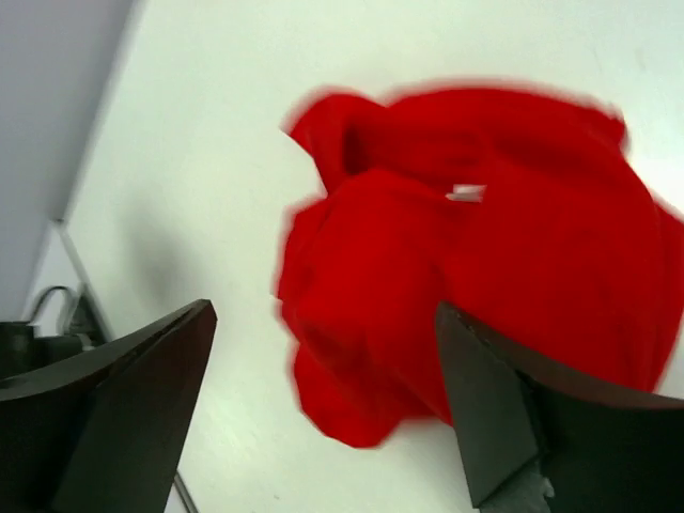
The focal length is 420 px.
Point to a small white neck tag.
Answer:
(465, 192)

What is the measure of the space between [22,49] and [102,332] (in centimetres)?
41.5

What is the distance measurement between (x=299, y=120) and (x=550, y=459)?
0.331m

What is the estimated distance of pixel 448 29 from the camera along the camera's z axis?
27.7 cm

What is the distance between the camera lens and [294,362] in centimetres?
32.3

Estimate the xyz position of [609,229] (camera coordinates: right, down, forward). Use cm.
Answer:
(11.6, -1.5, 18.0)

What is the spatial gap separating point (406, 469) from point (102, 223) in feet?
1.817

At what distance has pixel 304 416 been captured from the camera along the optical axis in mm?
330

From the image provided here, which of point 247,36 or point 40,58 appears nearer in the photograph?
point 247,36

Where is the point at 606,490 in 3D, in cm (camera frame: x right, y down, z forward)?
(3.8, 3.3, 6.0)

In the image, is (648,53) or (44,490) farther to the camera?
(648,53)

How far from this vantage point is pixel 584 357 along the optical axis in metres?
0.177

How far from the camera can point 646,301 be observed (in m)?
0.173

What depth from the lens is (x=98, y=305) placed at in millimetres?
592

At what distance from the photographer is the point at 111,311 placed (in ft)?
1.851

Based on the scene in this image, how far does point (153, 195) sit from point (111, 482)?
1.593 ft

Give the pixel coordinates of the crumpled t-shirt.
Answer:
(481,278)

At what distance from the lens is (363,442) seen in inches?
11.36

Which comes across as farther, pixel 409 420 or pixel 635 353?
pixel 409 420
